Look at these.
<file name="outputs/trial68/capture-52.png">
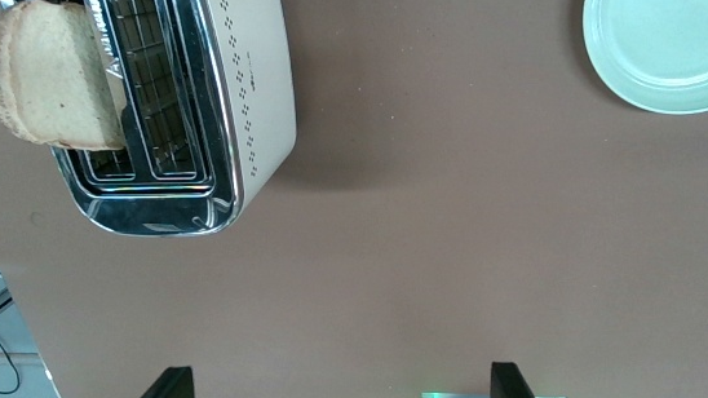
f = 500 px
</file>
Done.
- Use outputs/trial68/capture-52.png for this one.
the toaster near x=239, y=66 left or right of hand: Left
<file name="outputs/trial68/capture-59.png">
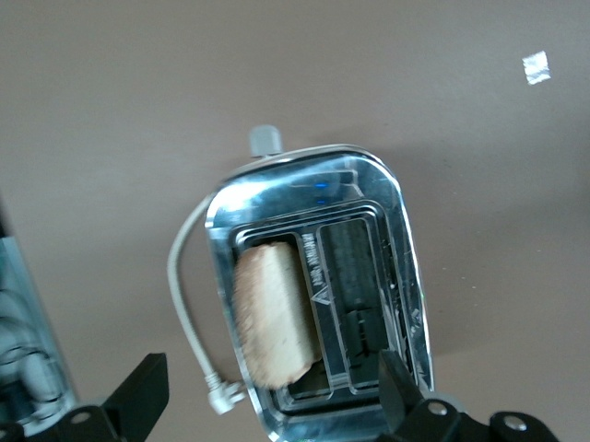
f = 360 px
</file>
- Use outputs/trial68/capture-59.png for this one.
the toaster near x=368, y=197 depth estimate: 257 mm
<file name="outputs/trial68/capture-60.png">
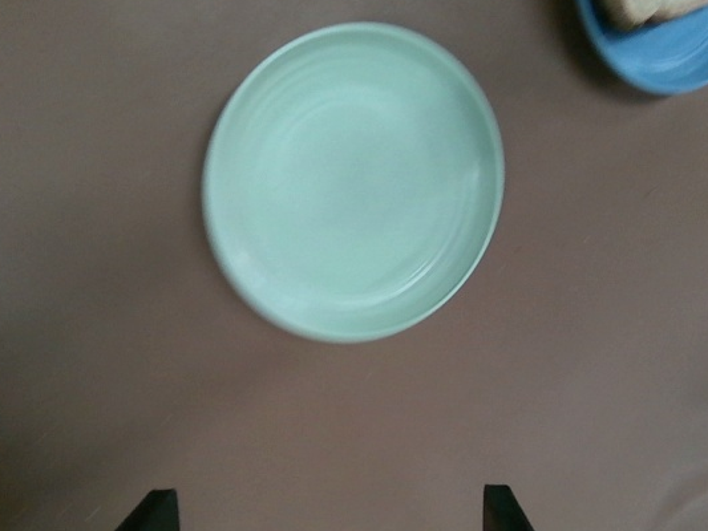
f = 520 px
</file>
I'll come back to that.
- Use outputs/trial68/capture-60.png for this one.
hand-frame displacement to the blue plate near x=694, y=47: Right: 264 mm / up: 240 mm / forward: 253 mm
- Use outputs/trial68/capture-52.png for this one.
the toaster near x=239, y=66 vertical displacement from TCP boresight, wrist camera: Up: 135 mm
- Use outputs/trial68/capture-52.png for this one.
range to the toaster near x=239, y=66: 386 mm
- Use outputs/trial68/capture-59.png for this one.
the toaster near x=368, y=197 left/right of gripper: Right
